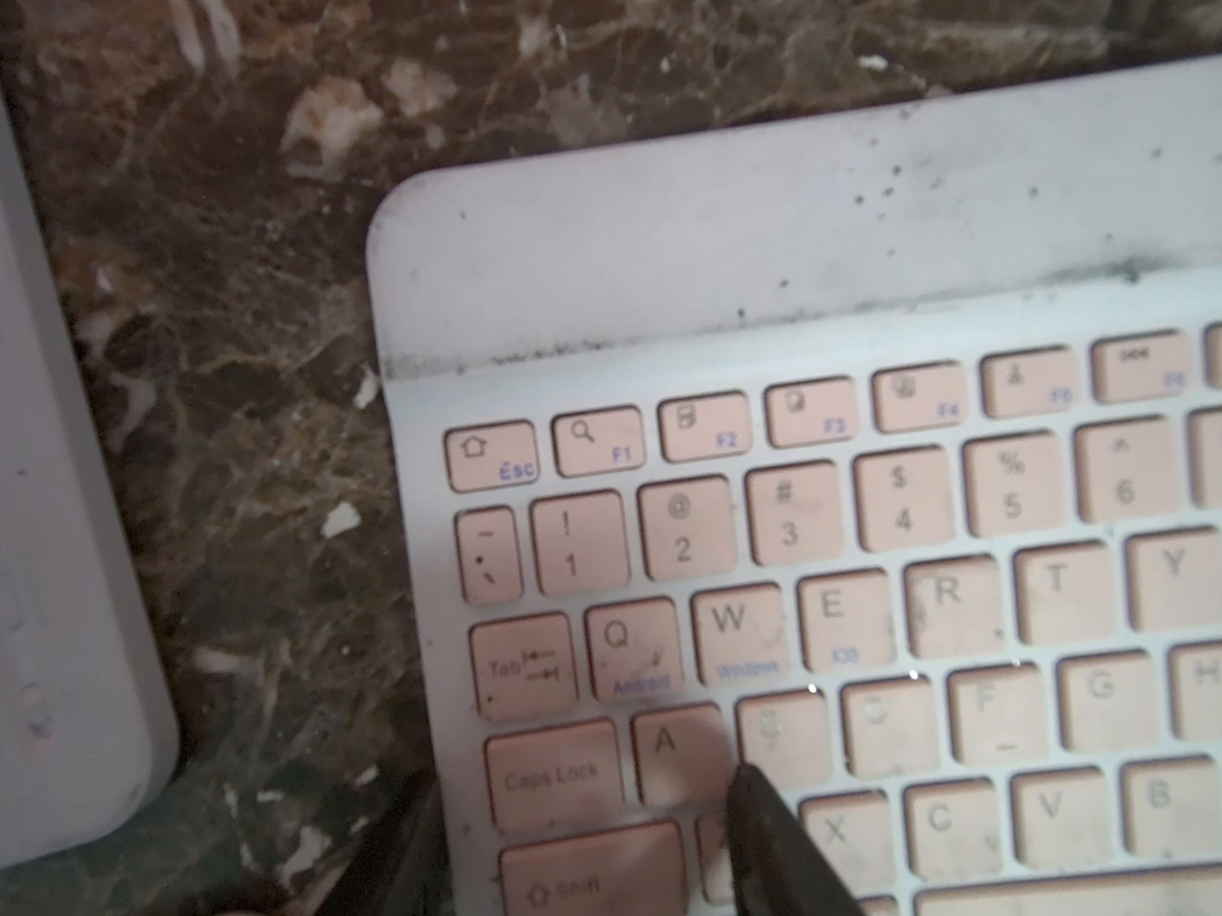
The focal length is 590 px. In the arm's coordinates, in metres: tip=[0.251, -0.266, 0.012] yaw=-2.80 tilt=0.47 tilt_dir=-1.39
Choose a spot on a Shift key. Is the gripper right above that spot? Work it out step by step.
Shift key: pixel (600, 884)
Going straight down, the gripper lands at: (586, 801)
Error right in the image ~ 0.002 m
Error up in the image ~ -0.011 m
Image right, in the arm's axes = (cos(yaw), sin(yaw)) = (cos(-2.80), sin(-2.80)) = (-0.942, -0.335)
Image up, in the arm's axes = (-sin(yaw), cos(yaw)) = (0.335, -0.942)
Move = error right * image right + error up * image up = 0.002 * (-0.942, -0.335) + (-0.011) * (0.335, -0.942) = (-0.006, 0.010) m
Goal = tip + move = (0.251, -0.266) + (-0.006, 0.010) = (0.245, -0.256) m
Length of the move = sqrt((-0.006)**2 + 0.010**2) = 0.012 m
Lined up (within 0.02 m)? 0.012 < 0.02, so yes
